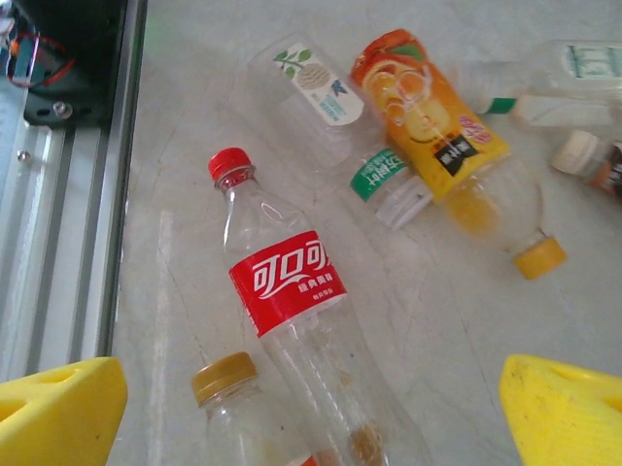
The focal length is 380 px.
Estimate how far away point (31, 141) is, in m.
0.32
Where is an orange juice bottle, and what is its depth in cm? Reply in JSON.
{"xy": [484, 188], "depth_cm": 25.5}
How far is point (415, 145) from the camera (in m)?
0.27
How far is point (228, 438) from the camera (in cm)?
24.1
